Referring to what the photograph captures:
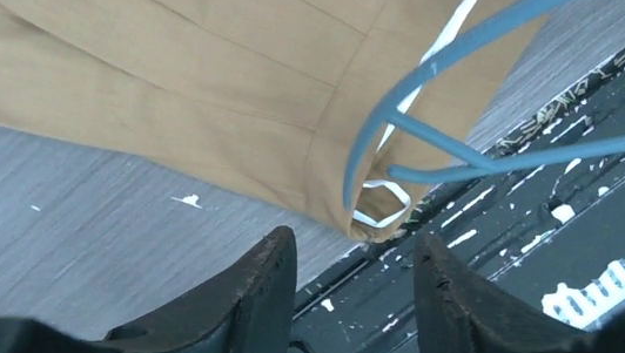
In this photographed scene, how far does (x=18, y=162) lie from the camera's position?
0.402 metres

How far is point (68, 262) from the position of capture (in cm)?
40.1

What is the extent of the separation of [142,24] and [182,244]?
0.513 feet

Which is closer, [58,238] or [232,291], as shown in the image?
[232,291]

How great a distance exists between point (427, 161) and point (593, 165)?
11.4 cm

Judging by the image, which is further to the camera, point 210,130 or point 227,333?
point 210,130

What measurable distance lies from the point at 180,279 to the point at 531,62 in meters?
0.295

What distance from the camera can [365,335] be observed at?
0.364m

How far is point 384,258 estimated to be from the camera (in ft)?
1.175

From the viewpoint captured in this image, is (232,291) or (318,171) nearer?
(232,291)

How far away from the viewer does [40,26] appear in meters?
0.361

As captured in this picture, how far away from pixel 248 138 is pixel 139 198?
0.109 meters

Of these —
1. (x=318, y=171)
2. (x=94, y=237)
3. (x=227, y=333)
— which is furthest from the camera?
(x=94, y=237)

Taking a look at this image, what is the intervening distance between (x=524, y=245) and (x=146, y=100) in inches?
10.93

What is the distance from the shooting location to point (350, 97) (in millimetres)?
333

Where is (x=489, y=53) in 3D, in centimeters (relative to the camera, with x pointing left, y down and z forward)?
(-11.9, -8.3, 33.1)

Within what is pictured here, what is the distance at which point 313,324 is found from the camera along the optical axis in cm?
37.0

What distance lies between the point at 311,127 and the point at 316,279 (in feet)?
0.382

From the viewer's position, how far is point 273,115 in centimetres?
33.0

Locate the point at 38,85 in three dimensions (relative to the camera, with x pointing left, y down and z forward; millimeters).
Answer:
(191, -64, 375)

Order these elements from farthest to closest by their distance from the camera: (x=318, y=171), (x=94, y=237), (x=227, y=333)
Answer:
(x=94, y=237) > (x=318, y=171) > (x=227, y=333)

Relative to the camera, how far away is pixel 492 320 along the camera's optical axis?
0.073 metres

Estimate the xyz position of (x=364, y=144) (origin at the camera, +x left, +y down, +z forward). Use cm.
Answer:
(-3.2, -1.9, 30.5)
